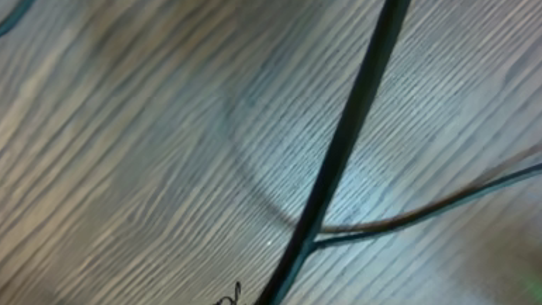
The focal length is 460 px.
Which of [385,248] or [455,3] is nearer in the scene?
[455,3]

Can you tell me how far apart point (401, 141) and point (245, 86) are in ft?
0.27

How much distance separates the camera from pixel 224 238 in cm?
23.7

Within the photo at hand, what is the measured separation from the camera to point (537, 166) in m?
0.25

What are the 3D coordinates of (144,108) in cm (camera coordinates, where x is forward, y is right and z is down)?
(19.8, -5.6, -1.9)

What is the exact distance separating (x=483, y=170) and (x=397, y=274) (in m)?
0.07

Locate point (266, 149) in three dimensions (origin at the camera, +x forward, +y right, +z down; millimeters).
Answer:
(218, -2, -1)

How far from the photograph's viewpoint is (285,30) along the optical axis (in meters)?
0.19

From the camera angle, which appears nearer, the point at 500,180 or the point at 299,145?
the point at 299,145

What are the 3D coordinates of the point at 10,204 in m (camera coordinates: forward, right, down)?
(0.207, -0.125, 0.025)

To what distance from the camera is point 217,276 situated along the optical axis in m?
0.25

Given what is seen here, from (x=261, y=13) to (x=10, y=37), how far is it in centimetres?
10.2

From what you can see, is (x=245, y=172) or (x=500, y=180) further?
(x=500, y=180)

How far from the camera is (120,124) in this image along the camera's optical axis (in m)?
0.20

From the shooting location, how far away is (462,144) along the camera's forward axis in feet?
0.77

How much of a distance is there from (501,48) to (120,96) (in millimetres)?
172

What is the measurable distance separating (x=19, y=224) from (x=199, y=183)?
3.58 inches

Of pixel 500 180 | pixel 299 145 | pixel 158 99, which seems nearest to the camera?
pixel 158 99

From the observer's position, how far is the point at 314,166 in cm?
22.7

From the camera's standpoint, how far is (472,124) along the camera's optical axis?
0.23 meters

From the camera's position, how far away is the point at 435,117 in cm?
22.6

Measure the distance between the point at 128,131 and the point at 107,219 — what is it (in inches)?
1.96

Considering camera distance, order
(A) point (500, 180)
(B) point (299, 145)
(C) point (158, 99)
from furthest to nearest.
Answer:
(A) point (500, 180)
(B) point (299, 145)
(C) point (158, 99)
